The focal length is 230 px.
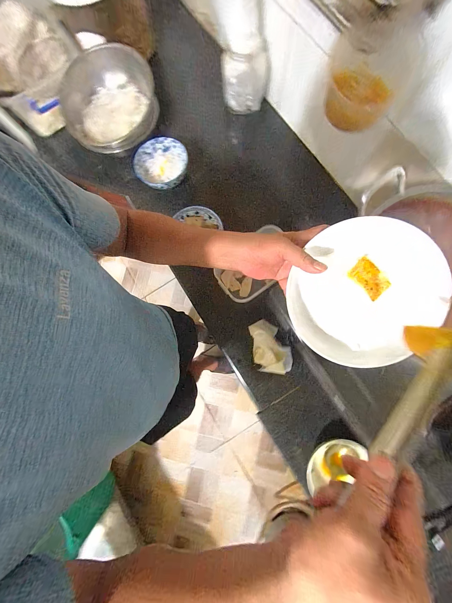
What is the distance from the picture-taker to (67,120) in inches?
29.19

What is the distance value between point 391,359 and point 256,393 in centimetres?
45.1

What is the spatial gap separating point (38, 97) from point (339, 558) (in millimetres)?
1350

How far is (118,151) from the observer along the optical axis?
75.3 centimetres

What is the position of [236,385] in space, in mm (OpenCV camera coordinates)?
(60, 487, 1309)

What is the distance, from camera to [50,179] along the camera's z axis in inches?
9.32

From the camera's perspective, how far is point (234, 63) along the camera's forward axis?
71.4cm

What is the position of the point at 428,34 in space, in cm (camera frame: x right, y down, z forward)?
(34.2, -45.1, 38.1)

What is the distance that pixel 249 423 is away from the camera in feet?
4.140

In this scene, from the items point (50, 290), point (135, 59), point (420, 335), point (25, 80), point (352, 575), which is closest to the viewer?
point (352, 575)

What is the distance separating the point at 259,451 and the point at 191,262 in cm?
126.7

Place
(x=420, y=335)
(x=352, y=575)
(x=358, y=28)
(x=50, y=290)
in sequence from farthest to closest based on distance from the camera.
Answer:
(x=358, y=28) → (x=420, y=335) → (x=50, y=290) → (x=352, y=575)

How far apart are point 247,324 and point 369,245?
43.7 centimetres

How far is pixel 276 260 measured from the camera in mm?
308

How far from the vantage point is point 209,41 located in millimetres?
953

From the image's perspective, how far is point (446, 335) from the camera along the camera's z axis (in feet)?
0.746

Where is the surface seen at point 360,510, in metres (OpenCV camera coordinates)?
(0.100, 0.155, 0.167)

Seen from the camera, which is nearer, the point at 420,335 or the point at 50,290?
the point at 50,290

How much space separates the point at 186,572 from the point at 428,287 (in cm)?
41.4

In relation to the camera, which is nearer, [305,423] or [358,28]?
[358,28]

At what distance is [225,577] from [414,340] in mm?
288

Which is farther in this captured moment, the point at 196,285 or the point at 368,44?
the point at 196,285

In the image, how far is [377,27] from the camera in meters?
0.345
